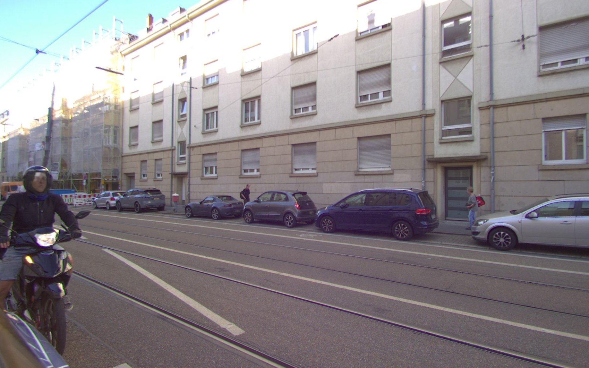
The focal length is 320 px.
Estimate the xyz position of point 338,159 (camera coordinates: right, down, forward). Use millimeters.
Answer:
(2262, -1186, 16288)

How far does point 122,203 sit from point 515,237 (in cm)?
2261

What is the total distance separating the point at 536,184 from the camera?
37.6 ft

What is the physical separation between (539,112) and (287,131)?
1132 centimetres

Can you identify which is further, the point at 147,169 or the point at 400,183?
the point at 147,169

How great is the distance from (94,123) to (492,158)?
32745mm

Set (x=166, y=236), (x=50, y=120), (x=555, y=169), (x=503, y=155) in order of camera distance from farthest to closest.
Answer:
(x=50, y=120) > (x=503, y=155) > (x=555, y=169) > (x=166, y=236)

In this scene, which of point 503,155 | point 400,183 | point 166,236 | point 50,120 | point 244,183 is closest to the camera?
point 166,236

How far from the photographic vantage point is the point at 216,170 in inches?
894

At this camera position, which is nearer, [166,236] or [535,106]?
[166,236]

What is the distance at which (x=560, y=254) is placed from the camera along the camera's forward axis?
815 cm

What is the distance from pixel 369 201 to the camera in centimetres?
1108

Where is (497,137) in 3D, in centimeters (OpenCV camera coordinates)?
(765, -170, 1216)

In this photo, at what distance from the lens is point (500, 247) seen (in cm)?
873

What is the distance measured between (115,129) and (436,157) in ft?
96.6

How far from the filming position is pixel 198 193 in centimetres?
2341

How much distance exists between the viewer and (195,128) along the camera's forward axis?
23794mm

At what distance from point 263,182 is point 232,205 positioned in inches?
138

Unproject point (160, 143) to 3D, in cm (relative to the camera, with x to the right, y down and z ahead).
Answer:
(-1131, -330, 2679)

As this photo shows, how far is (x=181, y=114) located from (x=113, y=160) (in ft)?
39.1

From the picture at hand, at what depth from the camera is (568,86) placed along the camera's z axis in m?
11.0

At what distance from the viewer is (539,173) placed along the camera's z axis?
11.4 meters

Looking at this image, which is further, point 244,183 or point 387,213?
point 244,183
